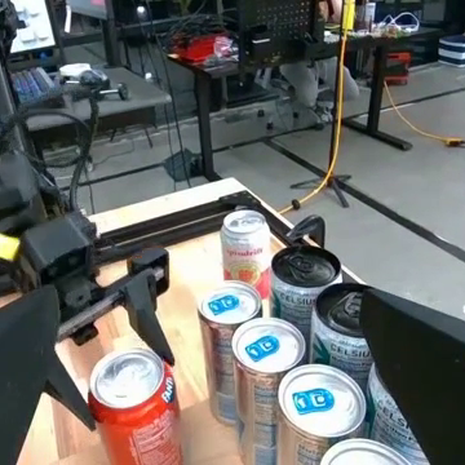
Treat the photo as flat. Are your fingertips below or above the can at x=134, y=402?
Above.
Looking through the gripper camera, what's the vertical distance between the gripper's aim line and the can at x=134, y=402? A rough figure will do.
6 inches down.
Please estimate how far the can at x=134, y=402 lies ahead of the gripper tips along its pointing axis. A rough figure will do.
Approx. 5 inches.
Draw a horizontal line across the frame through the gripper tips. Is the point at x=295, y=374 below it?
Yes.
